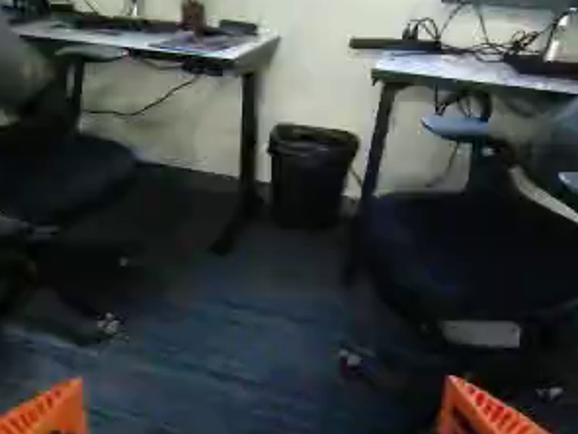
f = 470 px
How far from the camera would you say pixel 330,2 is? Roughly is fine. Reply in plain English.
In this image, the depth of pixel 330,2 is roughly 2.0 meters.
Depth estimate for the black bin at pixel 311,178, please. Roughly is fine. Reply in plain English.
The black bin at pixel 311,178 has a depth from the camera of 2.1 meters.
Pixel 245,217 is how far from the camera? Roughly is fine. Reply in plain English.
The image puts pixel 245,217 at a depth of 2.2 meters.
Find the depth of pixel 151,225. Roughly is fine. Reply in plain English.
The range from the camera to pixel 151,225 is 2.1 meters.
Say the depth of pixel 321,401. Roughly is fine. Reply in plain English.
The scene depth at pixel 321,401 is 1.3 meters.
